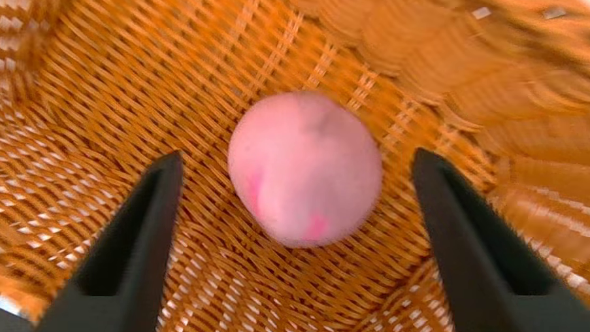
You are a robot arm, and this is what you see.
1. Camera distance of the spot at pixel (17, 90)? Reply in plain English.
Maybe 21.5 centimeters.
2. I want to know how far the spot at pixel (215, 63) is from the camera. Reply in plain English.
The depth is 21.6 centimeters.
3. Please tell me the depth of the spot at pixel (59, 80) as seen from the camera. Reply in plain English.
22.2 centimeters.
